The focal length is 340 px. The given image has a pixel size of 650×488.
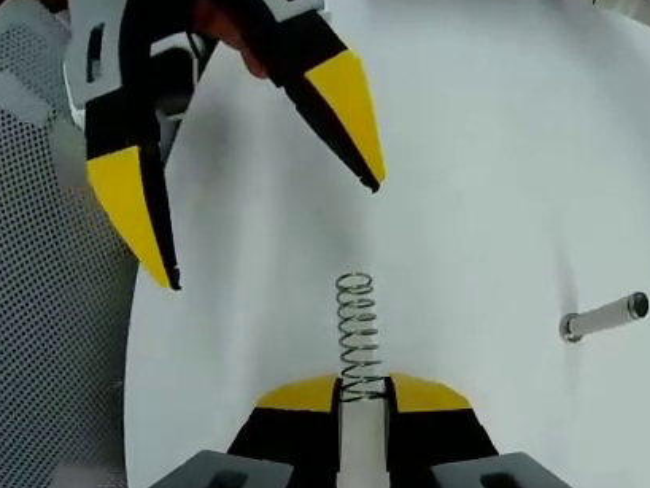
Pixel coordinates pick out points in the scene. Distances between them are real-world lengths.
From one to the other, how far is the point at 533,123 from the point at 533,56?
0.309 feet

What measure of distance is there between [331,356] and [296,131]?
0.139 meters

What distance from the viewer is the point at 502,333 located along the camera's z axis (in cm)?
14.7

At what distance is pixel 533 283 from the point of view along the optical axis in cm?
15.4

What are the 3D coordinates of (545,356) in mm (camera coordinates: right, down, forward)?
(111, 60, 138)

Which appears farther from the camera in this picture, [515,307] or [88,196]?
[88,196]

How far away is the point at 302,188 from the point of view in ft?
0.626

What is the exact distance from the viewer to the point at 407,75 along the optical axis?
8.64 inches

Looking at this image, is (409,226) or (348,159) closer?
(348,159)

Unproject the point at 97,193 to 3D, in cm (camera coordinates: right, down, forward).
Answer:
(-7.5, -1.6, 9.2)

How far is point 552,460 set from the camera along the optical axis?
11.6cm

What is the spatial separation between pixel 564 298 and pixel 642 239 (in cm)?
8.9

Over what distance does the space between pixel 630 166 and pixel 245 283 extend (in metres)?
0.283

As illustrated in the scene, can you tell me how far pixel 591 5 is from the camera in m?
0.271

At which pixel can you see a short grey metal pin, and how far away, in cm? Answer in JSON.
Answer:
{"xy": [604, 317], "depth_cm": 10.8}

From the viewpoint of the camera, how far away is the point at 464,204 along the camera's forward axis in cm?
17.6

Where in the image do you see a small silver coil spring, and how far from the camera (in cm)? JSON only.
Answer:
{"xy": [358, 317], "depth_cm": 15.7}

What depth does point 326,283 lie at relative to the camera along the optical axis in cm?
16.8

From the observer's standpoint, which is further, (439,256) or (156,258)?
(439,256)
